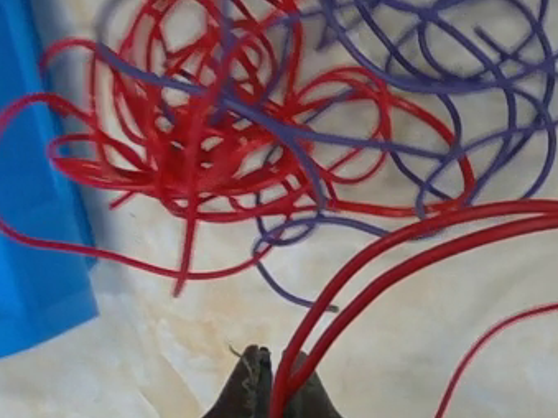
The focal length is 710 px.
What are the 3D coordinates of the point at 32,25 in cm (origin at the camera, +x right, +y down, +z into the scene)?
(-8.7, -6.4, 25.7)

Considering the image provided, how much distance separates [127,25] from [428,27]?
4.14 inches

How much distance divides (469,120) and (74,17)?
0.14 meters

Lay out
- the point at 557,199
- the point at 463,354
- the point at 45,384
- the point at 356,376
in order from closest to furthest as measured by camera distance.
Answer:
the point at 557,199 < the point at 463,354 < the point at 356,376 < the point at 45,384

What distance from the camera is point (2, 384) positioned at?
0.34 m

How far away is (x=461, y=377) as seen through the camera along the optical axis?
0.689ft

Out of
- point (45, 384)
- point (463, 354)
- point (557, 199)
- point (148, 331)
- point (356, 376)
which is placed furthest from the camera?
point (45, 384)

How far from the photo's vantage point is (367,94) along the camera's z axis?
20.2 centimetres

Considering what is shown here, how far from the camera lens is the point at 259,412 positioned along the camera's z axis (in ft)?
0.34

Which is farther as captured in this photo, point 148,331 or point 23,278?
point 148,331

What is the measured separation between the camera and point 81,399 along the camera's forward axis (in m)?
0.31

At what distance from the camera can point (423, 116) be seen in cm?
19.7

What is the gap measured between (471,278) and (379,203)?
3.4cm

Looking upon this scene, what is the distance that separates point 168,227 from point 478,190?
4.44 inches

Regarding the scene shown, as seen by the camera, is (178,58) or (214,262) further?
(214,262)

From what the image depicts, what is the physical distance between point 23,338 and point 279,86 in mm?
113

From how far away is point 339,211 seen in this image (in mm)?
218

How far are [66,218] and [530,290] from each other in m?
0.15

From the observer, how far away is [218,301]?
9.94 inches

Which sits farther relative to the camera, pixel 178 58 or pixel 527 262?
pixel 178 58

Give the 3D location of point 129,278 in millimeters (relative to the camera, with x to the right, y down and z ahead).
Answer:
(-58, 27, 273)

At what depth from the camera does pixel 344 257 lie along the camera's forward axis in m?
0.22

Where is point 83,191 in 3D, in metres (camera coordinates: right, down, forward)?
(-0.074, -0.006, 0.271)
